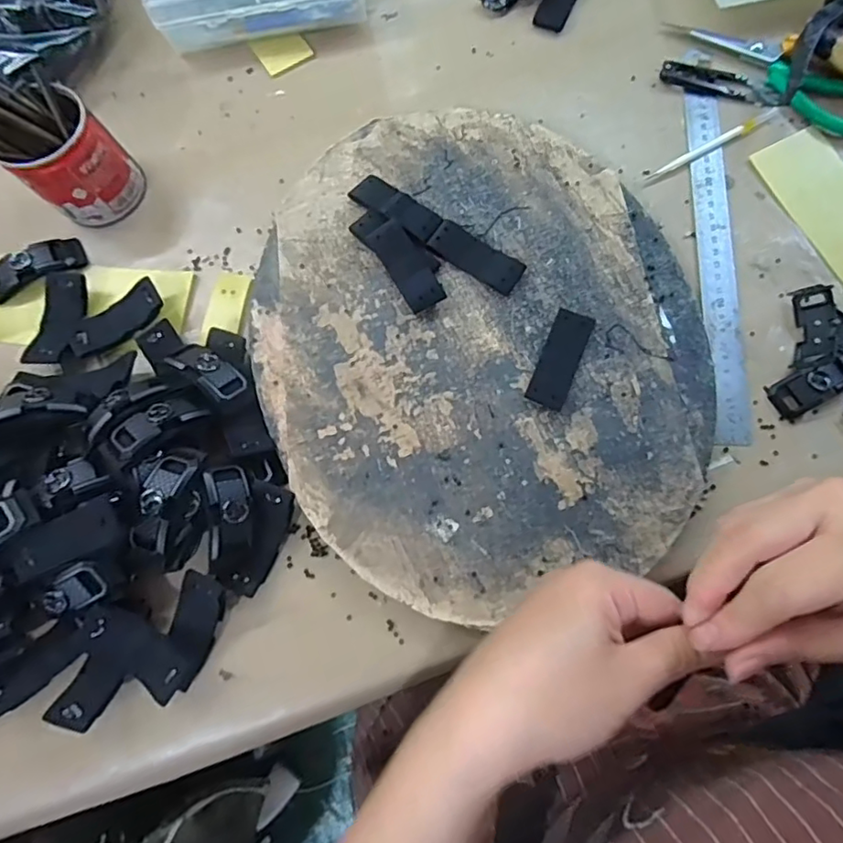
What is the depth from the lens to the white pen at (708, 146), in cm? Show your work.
Edges: (643, 183), (780, 109)
Real size across the view ~ 11.8 cm
Size in pixels = sqrt((780 - 643)**2 + (183 - 109)**2) = 156 px
Focal length ~ 560 px
Depth = focal length * real size / size in pixels = 560 * 11.8 / 156 = 42.4 cm
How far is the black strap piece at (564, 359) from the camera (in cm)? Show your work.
Edges: (578, 313), (542, 407)
Real size across the view ~ 6.5 cm
Size in pixels = sqrt((578 - 542)**2 + (407 - 313)**2) = 101 px
Depth = focal length * real size / size in pixels = 560 * 6.5 / 101 = 36.0 cm
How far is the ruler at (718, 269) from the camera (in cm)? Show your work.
Edges: (698, 95), (735, 445)
Real size across the view ~ 25.1 cm
Size in pixels = sqrt((735 - 698)**2 + (445 - 95)**2) = 352 px
Depth = focal length * real size / size in pixels = 560 * 25.1 / 352 = 39.9 cm
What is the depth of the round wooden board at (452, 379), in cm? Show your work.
Edges: (484, 111), (484, 632)
Real size across the view ~ 35.2 cm
Size in pixels = 632 - 111 = 521 px
Depth = focal length * real size / size in pixels = 560 * 35.2 / 521 = 37.8 cm
